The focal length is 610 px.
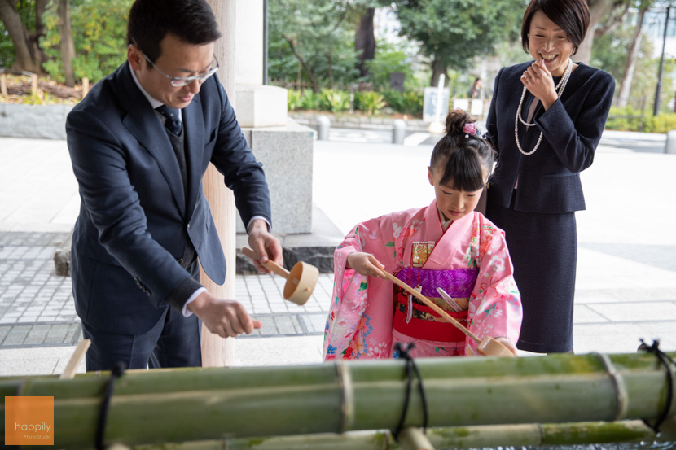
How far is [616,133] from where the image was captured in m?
22.5

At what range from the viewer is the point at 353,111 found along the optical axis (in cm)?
2308

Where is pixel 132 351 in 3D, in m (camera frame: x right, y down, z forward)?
(-0.69, 0.43, 2.06)

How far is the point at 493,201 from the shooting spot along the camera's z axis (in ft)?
9.34

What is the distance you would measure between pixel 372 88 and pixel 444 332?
23483mm

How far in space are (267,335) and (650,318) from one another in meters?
2.82

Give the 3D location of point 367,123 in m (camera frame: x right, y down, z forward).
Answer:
(1.06, -3.63, 21.75)

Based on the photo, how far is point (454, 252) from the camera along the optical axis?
2.28 m

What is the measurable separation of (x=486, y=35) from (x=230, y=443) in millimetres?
22705

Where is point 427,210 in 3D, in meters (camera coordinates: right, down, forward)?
(0.35, -0.06, 2.39)

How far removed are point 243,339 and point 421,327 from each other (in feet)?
6.45

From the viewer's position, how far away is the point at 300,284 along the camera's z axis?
1710 mm

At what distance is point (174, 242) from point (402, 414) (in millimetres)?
1119

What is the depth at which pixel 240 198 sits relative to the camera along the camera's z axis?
2189mm

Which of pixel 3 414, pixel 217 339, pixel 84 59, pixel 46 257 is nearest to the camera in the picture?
pixel 3 414

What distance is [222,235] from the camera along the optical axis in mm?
3006

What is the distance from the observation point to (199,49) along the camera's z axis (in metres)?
1.67

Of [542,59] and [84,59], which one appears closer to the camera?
[542,59]

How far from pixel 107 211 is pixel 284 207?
4089mm

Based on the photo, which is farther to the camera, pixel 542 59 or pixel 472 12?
pixel 472 12

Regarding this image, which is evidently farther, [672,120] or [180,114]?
[672,120]

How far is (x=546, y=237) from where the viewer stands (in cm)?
276

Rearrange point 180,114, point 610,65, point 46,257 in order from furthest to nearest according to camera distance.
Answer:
point 610,65 > point 46,257 > point 180,114
